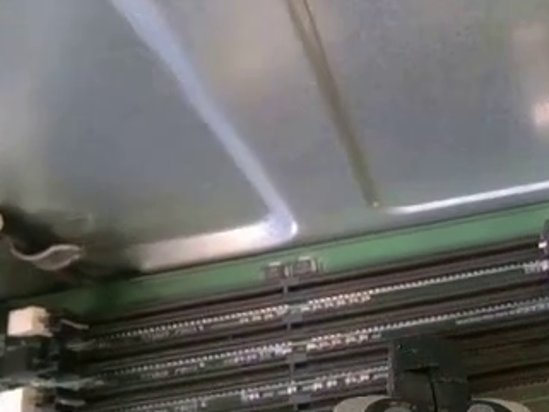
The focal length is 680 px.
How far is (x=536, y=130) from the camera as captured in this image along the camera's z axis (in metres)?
0.15

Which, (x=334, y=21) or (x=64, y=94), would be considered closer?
(x=334, y=21)

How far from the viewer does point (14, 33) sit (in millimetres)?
112

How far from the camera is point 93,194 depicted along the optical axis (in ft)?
0.55

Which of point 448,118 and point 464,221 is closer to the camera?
point 448,118

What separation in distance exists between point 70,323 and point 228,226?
50 mm

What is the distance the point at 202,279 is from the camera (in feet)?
0.65

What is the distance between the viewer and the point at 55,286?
0.21 m

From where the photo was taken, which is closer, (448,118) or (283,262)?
(448,118)

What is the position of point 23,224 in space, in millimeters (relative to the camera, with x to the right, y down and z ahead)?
(-61, 4, 177)

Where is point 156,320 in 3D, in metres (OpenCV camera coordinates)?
(-0.032, 0.031, 0.195)

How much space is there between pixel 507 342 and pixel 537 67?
0.08m

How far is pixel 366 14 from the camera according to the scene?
0.11 metres

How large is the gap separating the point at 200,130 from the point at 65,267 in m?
0.08

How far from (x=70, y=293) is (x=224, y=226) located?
0.172ft

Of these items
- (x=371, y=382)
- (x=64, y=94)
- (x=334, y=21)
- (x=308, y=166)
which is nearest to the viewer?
(x=334, y=21)

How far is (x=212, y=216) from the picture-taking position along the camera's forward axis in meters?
0.18

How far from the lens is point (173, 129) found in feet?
0.47

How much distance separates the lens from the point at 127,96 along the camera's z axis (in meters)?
0.13

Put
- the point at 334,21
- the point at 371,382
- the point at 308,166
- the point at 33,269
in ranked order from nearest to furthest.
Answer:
1. the point at 334,21
2. the point at 308,166
3. the point at 371,382
4. the point at 33,269

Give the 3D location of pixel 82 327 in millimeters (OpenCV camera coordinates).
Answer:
(-52, 33, 198)

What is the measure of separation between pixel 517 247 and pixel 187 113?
0.09 metres

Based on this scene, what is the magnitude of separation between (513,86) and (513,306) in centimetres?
6.6
